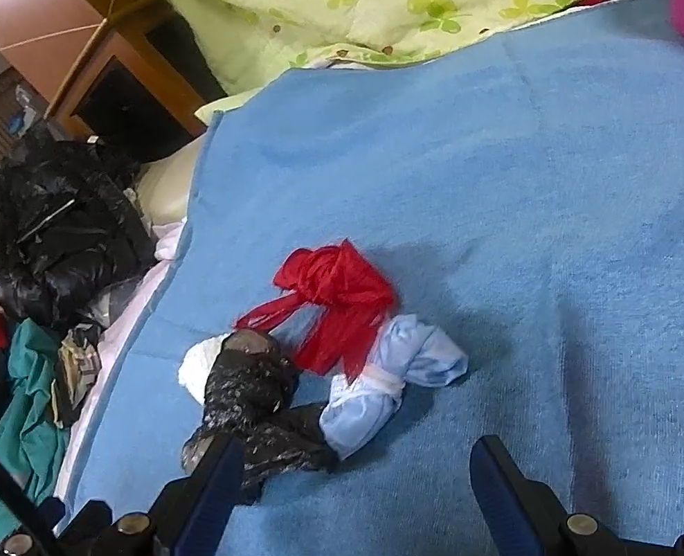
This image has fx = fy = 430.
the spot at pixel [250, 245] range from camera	45.7 cm.
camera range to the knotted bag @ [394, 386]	19.6 cm.
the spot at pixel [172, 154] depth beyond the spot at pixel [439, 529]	79.7 cm.
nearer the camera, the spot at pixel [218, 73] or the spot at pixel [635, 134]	The spot at pixel [635, 134].
